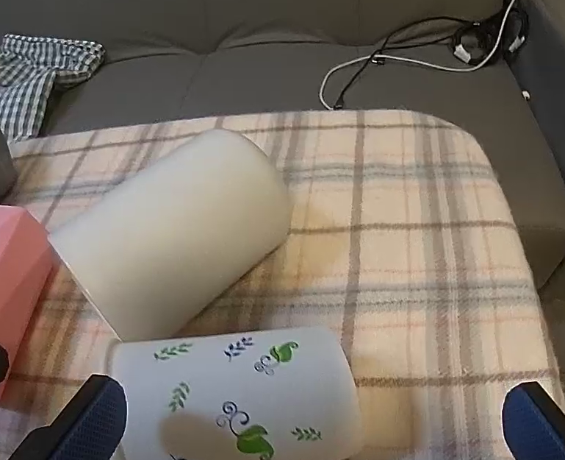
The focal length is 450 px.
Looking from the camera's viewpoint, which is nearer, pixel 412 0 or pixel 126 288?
pixel 126 288

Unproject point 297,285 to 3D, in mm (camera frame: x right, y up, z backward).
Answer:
(8, -28, -226)

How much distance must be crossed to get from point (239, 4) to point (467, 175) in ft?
2.202

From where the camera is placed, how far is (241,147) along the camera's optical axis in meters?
0.201

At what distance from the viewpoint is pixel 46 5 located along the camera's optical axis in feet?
2.571

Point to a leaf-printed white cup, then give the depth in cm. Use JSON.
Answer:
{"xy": [242, 418], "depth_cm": 12.8}

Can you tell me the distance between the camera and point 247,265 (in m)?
0.207

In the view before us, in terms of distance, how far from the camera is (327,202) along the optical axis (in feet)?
0.858

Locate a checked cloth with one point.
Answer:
(31, 79)

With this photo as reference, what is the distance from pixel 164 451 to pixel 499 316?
165 millimetres

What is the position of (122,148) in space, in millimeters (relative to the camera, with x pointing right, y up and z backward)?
(-119, 61, -319)

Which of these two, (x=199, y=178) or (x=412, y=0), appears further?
(x=412, y=0)

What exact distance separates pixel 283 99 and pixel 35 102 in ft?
1.448

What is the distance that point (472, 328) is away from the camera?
199 millimetres

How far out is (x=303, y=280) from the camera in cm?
22.8

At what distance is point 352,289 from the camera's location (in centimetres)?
22.1

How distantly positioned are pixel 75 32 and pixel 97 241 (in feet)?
2.824

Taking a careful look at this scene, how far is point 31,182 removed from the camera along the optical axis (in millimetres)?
308

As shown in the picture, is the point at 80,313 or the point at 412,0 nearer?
the point at 80,313
